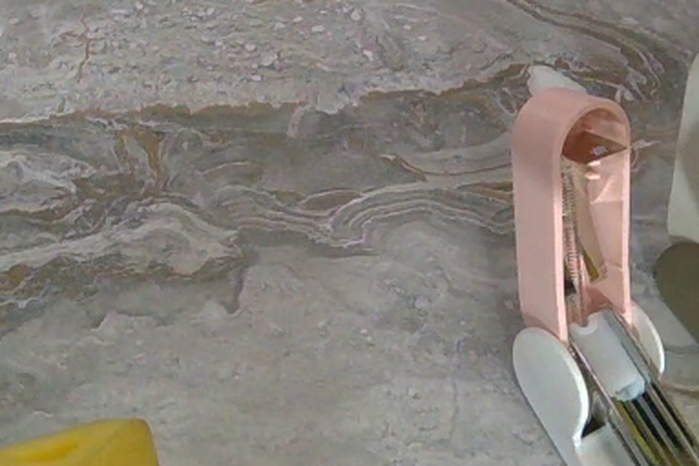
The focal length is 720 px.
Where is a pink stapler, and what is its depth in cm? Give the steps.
Location: (586, 353)
Edges: (513, 356), (651, 325)
Size in pixels = √((651 − 513)² + (356 − 325)²) = 141 px
Actual size ≈ 3.4 cm
Depth = focal length × actual size ÷ size in pixels = 720 × 3.4 ÷ 141 = 17.4 cm
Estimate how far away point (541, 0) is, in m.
0.276
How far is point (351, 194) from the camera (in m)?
0.205
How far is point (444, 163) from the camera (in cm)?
21.9
